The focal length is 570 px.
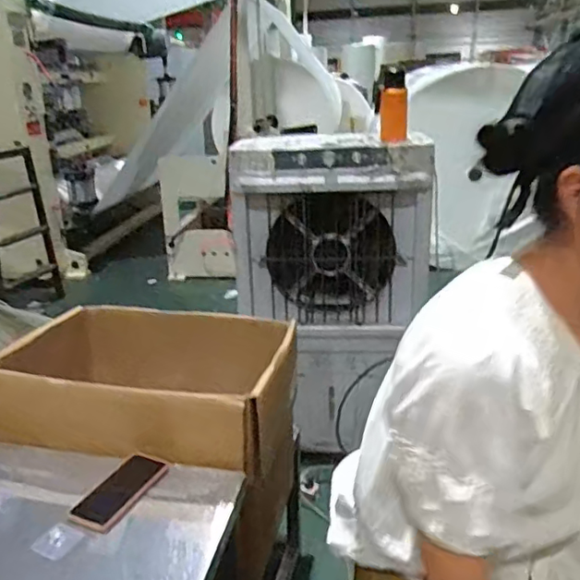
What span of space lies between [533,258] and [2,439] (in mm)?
965

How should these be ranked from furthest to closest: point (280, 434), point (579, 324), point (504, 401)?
point (280, 434), point (579, 324), point (504, 401)

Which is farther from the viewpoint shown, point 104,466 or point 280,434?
point 280,434

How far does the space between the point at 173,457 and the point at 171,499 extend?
9.7 centimetres

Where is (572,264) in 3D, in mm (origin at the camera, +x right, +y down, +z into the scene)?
(276, -25, 570)

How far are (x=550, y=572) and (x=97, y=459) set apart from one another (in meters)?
0.71

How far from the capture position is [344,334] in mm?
1971

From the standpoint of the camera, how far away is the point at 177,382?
4.594 ft

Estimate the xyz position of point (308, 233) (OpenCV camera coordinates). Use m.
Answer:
(0.063, -0.190, 1.914)

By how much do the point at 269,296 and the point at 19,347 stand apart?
0.96m

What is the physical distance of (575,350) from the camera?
1.948ft

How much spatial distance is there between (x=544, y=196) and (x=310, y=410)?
151.4 centimetres

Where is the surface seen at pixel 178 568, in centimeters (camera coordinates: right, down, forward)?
(-15.1, 37.7, 77.6)

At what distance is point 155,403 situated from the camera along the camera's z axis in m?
0.98

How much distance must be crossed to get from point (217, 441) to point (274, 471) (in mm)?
185

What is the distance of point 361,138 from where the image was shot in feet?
6.45

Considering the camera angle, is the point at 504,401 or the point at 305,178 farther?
the point at 305,178

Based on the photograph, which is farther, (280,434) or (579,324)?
(280,434)

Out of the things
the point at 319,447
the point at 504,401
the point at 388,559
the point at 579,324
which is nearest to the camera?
the point at 504,401

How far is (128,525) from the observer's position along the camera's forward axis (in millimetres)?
848

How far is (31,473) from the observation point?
97.6 centimetres

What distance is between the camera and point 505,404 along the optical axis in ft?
1.80

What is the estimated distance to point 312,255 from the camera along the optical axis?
1.94 metres
